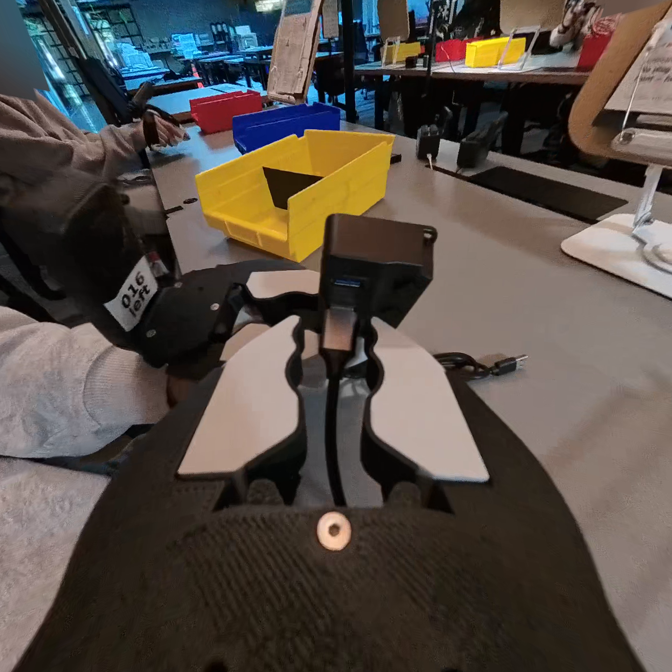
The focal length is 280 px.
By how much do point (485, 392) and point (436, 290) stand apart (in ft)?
0.500

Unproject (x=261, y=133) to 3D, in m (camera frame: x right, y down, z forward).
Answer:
(-0.201, -0.546, 0.759)

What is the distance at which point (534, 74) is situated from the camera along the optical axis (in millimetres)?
1402

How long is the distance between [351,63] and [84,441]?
1.765 metres

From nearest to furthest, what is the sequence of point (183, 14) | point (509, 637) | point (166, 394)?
point (509, 637)
point (166, 394)
point (183, 14)

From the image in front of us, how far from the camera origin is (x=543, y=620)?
1.63 inches

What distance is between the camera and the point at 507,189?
1.784 ft

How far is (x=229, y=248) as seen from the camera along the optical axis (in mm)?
495

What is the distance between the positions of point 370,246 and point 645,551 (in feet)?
0.848

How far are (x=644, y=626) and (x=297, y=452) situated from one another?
0.239 meters

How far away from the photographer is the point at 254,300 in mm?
185

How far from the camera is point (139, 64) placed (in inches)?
179.80

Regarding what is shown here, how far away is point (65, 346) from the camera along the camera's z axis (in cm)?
23.1

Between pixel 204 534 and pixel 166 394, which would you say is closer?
pixel 204 534

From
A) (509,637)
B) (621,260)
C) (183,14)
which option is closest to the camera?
(509,637)

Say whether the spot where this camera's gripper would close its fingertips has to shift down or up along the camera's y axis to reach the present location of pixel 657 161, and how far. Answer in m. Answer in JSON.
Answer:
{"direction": "up", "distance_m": 0.162}

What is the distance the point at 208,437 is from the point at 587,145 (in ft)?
1.523

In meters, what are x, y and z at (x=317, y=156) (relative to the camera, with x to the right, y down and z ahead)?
(-0.039, -0.385, 0.606)

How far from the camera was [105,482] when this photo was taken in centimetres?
23.7

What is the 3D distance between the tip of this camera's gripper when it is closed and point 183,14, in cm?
736.1

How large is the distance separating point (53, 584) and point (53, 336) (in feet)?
0.595

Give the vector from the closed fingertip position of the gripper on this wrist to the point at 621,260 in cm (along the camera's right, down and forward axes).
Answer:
(36.7, -9.0, 21.7)

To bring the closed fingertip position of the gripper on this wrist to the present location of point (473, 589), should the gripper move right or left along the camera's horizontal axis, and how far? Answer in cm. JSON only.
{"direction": "right", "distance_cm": 2.2}

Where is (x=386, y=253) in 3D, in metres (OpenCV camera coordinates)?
(0.019, -0.031, 0.106)

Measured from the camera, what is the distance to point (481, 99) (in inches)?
68.91

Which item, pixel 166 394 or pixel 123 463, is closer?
pixel 123 463

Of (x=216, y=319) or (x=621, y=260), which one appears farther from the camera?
(x=621, y=260)
